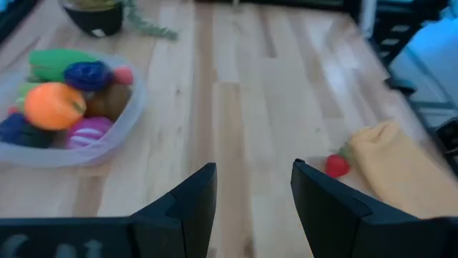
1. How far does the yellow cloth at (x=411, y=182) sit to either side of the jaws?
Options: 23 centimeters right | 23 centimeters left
23 centimeters right
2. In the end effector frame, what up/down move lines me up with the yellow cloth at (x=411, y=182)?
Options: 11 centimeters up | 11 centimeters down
11 centimeters down
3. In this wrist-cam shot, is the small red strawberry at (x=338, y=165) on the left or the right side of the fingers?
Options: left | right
right
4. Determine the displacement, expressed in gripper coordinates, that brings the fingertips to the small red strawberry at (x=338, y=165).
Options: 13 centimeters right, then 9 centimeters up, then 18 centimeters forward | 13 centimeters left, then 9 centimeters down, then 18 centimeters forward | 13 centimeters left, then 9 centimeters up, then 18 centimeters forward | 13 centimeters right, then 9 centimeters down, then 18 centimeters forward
13 centimeters right, then 9 centimeters down, then 18 centimeters forward
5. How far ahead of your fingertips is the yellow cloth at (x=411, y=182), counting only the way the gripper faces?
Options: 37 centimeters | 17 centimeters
17 centimeters
